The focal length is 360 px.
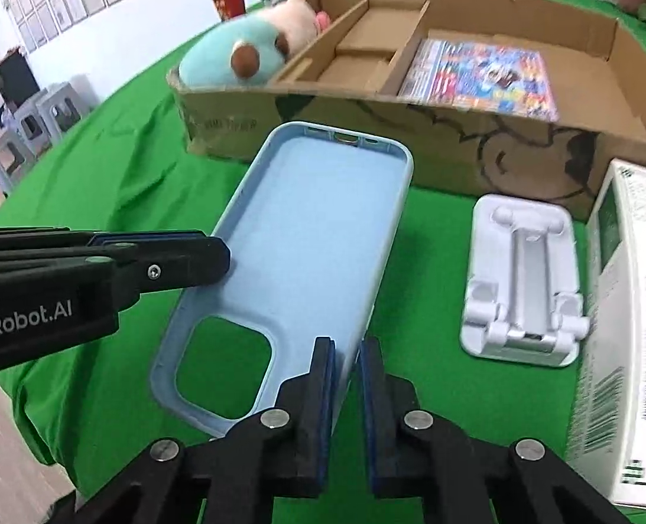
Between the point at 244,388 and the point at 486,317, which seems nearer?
the point at 486,317

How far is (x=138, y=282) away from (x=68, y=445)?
166 mm

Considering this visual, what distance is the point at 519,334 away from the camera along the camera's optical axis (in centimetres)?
14.7

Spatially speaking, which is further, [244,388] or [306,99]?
[306,99]

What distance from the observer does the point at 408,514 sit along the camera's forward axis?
130mm

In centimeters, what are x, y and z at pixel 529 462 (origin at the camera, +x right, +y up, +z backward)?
(4.1, -4.2, -5.7)

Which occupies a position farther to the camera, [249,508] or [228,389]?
[228,389]

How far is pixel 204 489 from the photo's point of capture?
0.064 metres

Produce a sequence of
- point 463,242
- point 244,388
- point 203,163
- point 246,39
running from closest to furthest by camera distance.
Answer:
point 244,388 → point 463,242 → point 246,39 → point 203,163

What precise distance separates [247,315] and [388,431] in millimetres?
82

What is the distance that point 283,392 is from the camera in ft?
0.309

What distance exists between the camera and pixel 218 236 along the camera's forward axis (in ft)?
0.509

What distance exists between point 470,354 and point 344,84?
0.762 feet

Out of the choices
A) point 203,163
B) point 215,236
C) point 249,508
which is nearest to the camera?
point 249,508

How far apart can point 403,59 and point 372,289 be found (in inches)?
8.34

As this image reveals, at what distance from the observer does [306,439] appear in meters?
0.075

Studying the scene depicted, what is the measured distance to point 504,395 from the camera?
0.153 metres

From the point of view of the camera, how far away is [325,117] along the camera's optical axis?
223mm

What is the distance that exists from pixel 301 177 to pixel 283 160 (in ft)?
0.050

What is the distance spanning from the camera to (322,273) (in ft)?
0.479

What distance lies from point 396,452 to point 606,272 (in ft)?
0.491

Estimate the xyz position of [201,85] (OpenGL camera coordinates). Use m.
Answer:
(-0.098, 0.138, -0.250)

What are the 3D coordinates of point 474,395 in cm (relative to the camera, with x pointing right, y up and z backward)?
(7.2, -6.6, -15.7)
